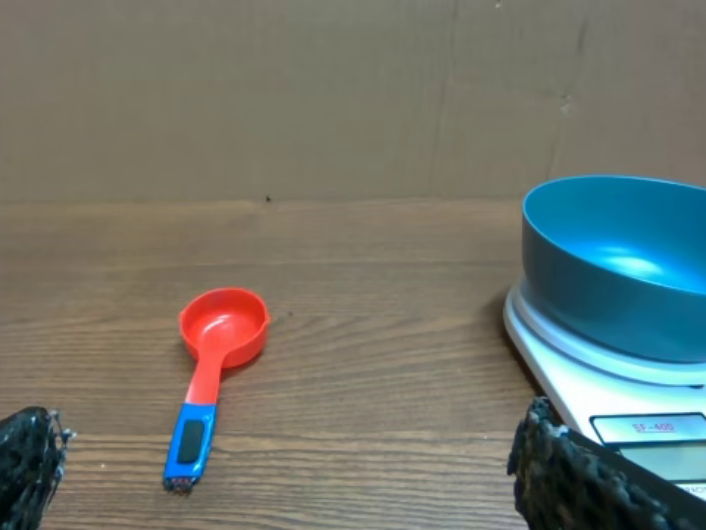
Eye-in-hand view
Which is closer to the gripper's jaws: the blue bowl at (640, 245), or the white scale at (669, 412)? The white scale.
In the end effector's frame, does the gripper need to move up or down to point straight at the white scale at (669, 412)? Down.
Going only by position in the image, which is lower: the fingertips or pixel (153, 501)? Pixel (153, 501).
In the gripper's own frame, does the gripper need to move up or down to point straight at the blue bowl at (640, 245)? Down.
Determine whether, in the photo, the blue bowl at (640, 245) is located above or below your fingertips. Above.
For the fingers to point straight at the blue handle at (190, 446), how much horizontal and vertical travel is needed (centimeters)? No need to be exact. 6 centimeters left and 14 centimeters down.
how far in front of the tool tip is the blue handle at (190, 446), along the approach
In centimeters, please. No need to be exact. 13 centimeters.
